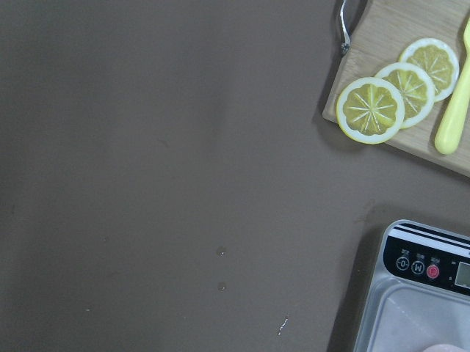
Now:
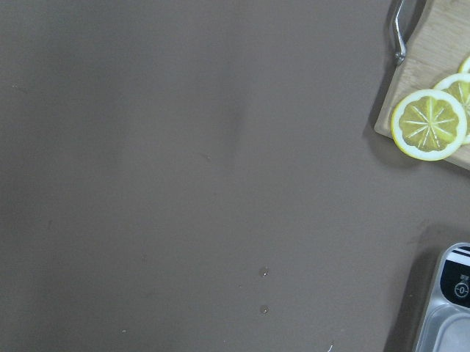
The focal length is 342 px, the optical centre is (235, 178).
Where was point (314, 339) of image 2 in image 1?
[269, 313]
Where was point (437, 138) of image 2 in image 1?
[378, 123]
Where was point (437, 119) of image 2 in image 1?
[377, 105]
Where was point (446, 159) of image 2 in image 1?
[386, 142]
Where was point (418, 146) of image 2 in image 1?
[360, 130]
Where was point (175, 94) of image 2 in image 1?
[133, 84]
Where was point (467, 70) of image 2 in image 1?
[406, 59]
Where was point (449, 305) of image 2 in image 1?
[391, 277]
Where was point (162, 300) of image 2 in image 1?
[124, 280]
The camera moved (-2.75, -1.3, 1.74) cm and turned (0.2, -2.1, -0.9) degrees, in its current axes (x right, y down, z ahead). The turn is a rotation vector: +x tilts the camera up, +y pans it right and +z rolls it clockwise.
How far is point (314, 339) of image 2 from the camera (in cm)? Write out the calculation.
In image 1: (269, 313)
Lens distortion: small
Corrected for the turn = (269, 313) rotated by (-0.2, 2.1, 0.9) degrees = (280, 316)
Shift in x = 280 - 314 = -34 px
Pixels from centre = 280 - 235 = 45 px
Depth = (focal length × move right - pixels from centre × move ahead) / shift = (342 × (-2.75) - 45 × 1.74) / (-34) = (-940.5 - 78.3) / (-34) = -1018.8 / (-34) = 30.0 cm
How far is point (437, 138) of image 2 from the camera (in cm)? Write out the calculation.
In image 1: (378, 123)
Lens distortion: small
Corrected for the turn = (378, 123) rotated by (-0.2, 2.1, 0.9) degrees = (394, 126)
Shift in x = 394 - 437 = -43 px
Pixels from centre = 394 - 235 = 159 px
Depth = (focal length × move right - pixels from centre × move ahead) / shift = (342 × (-2.75) - 159 × 1.74) / (-43) = (-940.5 - 276.66) / (-43) = -1217.16 / (-43) = 28.3 cm
